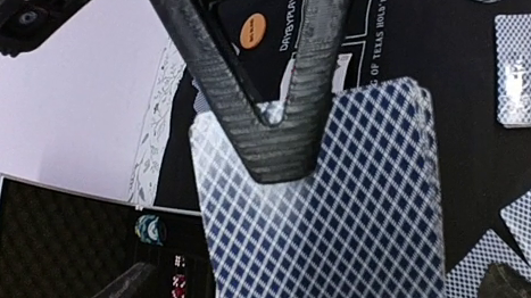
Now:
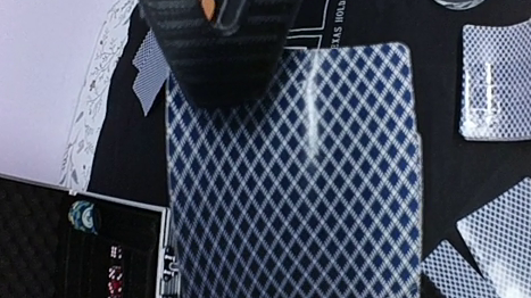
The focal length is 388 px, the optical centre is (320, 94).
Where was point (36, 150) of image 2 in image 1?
[104, 171]
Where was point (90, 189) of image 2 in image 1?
[156, 203]
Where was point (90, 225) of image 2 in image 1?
[155, 237]
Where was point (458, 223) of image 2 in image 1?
[502, 211]
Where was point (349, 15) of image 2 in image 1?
[389, 19]
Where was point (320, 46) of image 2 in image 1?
[364, 51]
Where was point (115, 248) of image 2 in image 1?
[179, 257]
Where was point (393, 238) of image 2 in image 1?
moved
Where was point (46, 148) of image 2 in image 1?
[113, 168]
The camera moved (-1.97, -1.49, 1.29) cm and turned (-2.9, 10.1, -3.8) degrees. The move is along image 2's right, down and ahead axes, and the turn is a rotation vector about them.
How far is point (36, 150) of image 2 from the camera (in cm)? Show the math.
Same point in image 1: (104, 171)
Lens distortion: too large to triangulate
Estimated depth ~ 50.2 cm
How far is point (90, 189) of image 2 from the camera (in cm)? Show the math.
Same point in image 1: (156, 203)
Lens distortion: too large to triangulate
Estimated depth ~ 47.0 cm
